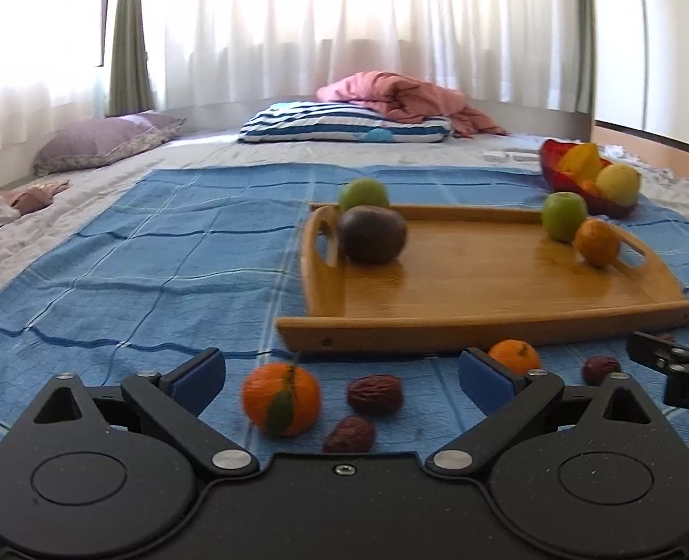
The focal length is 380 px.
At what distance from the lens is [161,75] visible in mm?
1406

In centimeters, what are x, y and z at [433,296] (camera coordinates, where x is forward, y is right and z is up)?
(29.0, 6.9, -1.3)

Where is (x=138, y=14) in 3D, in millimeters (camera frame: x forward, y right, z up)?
(1160, -917, 1153)

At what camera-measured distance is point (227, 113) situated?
5.083 feet

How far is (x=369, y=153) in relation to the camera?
93.7 cm

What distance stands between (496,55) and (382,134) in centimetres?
95.0

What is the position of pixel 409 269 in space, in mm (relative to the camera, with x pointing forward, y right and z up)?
(328, 57, 9)

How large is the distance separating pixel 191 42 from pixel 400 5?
97.5 cm

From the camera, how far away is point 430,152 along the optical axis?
0.961m

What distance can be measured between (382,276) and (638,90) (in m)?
1.598

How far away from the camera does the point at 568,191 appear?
0.537 m

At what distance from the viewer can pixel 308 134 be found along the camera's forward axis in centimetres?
111.0

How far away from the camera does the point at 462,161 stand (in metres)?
0.866

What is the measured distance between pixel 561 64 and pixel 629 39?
0.476 metres

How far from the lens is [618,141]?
50.08 inches

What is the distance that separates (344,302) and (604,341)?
205 millimetres

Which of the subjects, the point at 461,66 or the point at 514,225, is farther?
the point at 461,66

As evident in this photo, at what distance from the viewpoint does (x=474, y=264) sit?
337 mm

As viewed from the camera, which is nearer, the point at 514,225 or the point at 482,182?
the point at 514,225

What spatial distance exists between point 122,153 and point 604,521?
1379 millimetres

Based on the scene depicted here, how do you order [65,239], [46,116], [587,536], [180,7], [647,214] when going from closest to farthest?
[587,536]
[65,239]
[647,214]
[46,116]
[180,7]

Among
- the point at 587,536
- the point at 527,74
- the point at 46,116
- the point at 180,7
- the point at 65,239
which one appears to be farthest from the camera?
the point at 527,74

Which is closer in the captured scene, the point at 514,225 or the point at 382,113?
the point at 514,225
